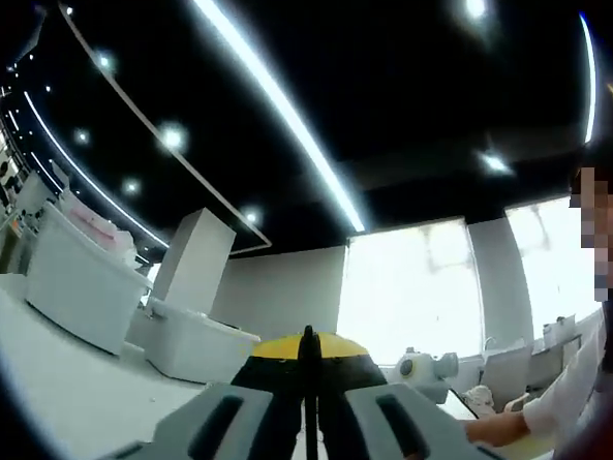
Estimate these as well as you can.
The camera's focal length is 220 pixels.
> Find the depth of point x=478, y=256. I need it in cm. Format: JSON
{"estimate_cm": 207.9}
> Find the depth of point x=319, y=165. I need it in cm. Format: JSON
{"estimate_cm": 201.1}
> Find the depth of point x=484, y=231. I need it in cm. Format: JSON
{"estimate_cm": 219.5}
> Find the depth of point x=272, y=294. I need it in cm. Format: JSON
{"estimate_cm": 340.9}
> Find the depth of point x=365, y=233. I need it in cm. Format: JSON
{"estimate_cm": 318.3}
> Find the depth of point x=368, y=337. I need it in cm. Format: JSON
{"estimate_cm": 226.9}
